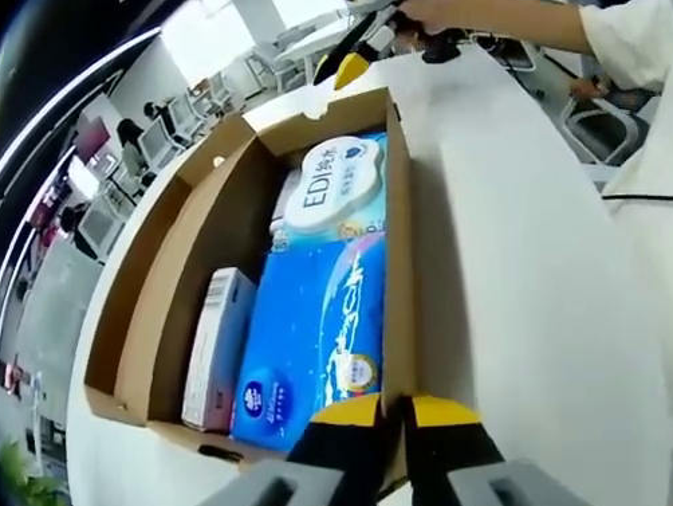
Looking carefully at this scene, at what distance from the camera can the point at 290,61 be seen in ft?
6.738

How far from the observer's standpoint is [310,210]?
8.04 inches

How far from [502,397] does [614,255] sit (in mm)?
148

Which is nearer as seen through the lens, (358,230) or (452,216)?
(358,230)

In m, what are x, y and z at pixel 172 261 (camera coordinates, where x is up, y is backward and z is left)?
(-0.004, -0.224, 0.150)

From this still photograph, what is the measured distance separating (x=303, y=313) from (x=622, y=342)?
8.43 inches

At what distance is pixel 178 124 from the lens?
102.95 inches

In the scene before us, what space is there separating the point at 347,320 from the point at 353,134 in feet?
0.669

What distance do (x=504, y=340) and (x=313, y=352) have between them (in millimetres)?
122

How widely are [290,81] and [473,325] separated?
109.17 inches

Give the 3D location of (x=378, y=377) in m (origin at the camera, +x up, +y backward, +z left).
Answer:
(-0.060, -0.125, -0.019)

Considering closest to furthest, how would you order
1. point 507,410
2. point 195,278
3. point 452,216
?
point 507,410 → point 195,278 → point 452,216

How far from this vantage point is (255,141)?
28.8 cm

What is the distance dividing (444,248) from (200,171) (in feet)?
1.044

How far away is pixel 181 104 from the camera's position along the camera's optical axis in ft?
8.618

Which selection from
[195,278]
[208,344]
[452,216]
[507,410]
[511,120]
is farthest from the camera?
[511,120]

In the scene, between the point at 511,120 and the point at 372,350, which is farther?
the point at 511,120

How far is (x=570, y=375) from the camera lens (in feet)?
0.387

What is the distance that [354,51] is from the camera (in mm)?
274

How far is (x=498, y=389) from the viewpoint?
13.8cm

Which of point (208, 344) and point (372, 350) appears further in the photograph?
point (208, 344)

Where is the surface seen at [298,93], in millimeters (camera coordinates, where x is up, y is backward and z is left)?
(432, -680, 122)

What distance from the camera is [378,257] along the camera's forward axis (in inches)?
6.47
